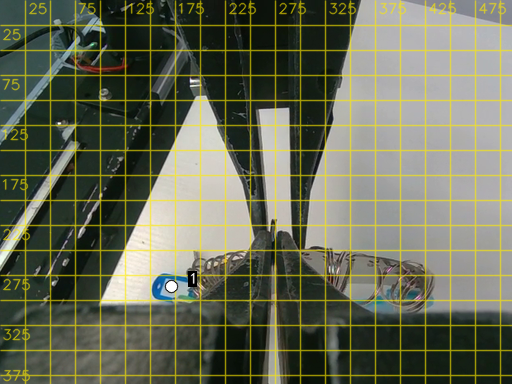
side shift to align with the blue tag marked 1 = 89 mm to the left
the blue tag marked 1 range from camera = 304 mm
